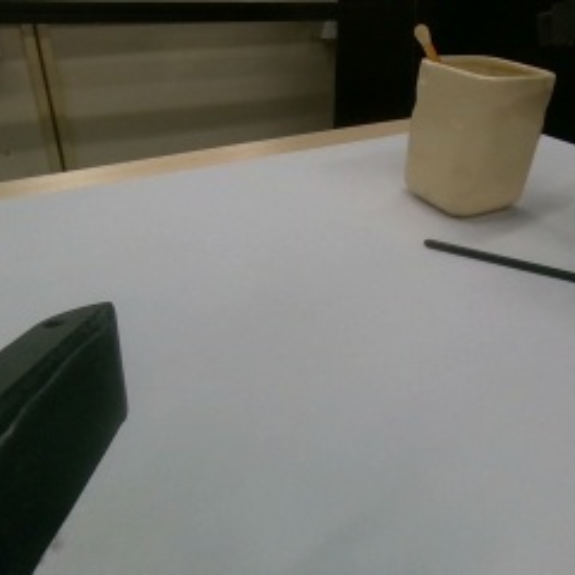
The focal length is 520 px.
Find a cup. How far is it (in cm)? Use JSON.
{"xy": [482, 94], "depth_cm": 36.5}
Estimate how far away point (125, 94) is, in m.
1.457
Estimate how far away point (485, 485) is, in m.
0.208
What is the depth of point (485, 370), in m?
0.266
